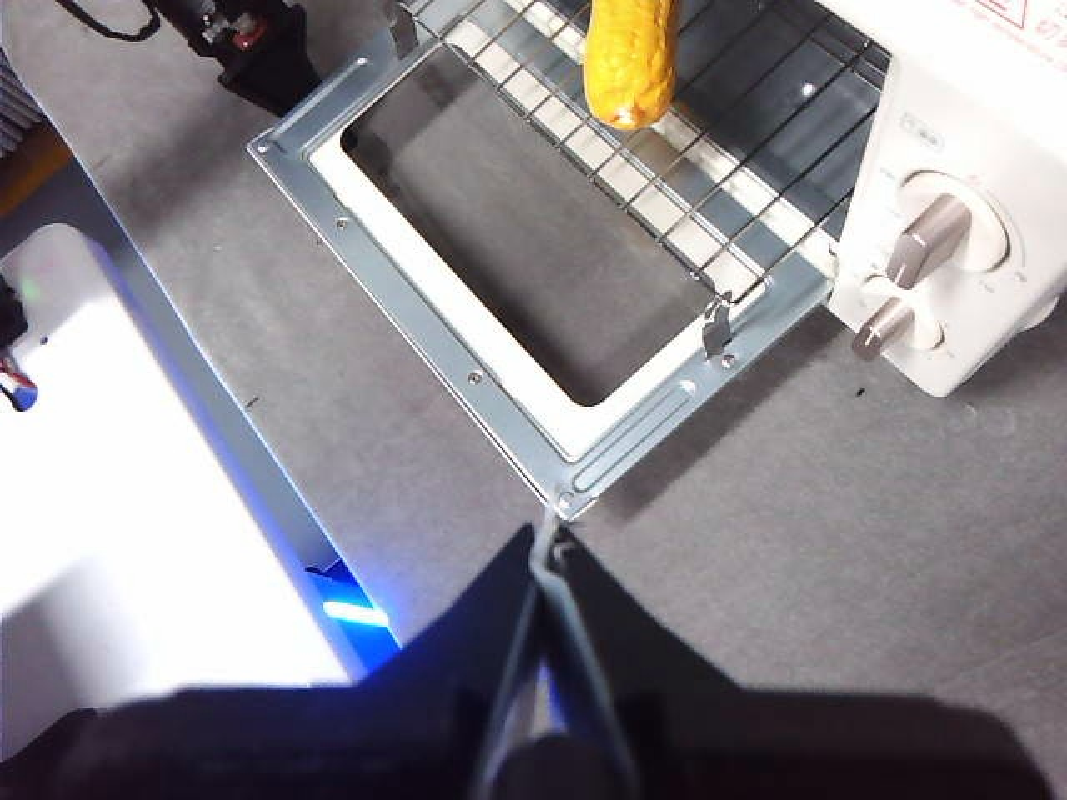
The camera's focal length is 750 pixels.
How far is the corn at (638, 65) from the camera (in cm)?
31.8
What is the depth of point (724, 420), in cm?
37.9
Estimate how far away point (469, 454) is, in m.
0.405
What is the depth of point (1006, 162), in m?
0.188
